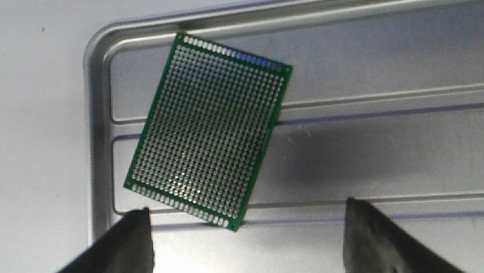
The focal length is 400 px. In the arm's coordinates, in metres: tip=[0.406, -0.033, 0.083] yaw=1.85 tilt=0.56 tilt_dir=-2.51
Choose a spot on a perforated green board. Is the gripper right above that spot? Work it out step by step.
Perforated green board: pixel (208, 138)
Where the gripper would land: (278, 219)
Gap right in the image ≈ -0.030 m
Gap up in the image ≈ 0.037 m
Image right, in the arm's axes = (cos(yaw), sin(yaw)) = (cos(1.85), sin(1.85)) = (-0.276, 0.961)
Image up, in the arm's axes = (-sin(yaw), cos(yaw)) = (-0.961, -0.276)
Move = gap right × image right + gap up × image up = -0.030 × (-0.276, 0.961) + 0.037 × (-0.961, -0.276) = (-0.027, -0.039) m
New position = tip + move = (0.406, -0.033) + (-0.027, -0.039) = (0.379, -0.072) m
Distance to move = √((-0.027)² + (-0.039)²) = 0.047 m
Lined up (within 0.02 m)? 0.047 ≥ 0.02, so no
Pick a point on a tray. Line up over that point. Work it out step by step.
Tray: pixel (391, 44)
Where the gripper would land: (278, 219)
Gap right in the image ≈ 0.053 m
Gap up in the image ≈ 0.072 m
Image right, in the arm's axes = (cos(yaw), sin(yaw)) = (cos(1.85), sin(1.85)) = (-0.276, 0.961)
Image up, in the arm's axes = (-sin(yaw), cos(yaw)) = (-0.961, -0.276)
Move = gap right × image right + gap up × image up = 0.053 × (-0.276, 0.961) + 0.072 × (-0.961, -0.276) = (-0.084, 0.031) m
New position = tip + move = (0.406, -0.033) + (-0.084, 0.031) = (0.322, -0.002) m
Distance to move = √((-0.084)² + 0.031²) = 0.090 m
Lined up before moving (within 0.02 m)? 0.090 ≥ 0.02, so no
